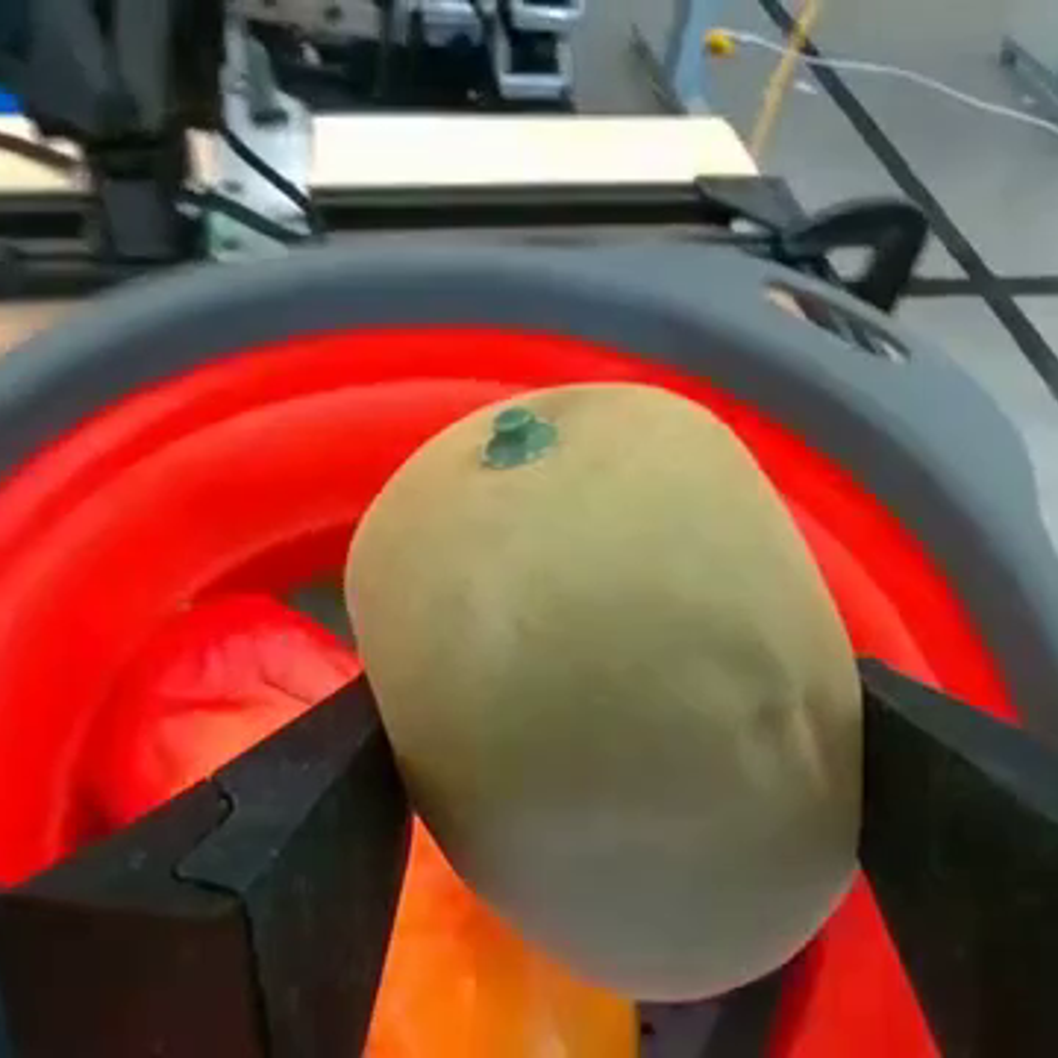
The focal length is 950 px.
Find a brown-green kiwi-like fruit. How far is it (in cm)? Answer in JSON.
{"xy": [612, 677], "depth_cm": 7.4}
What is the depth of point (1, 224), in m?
0.507
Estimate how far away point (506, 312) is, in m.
0.195
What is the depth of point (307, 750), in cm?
7.9
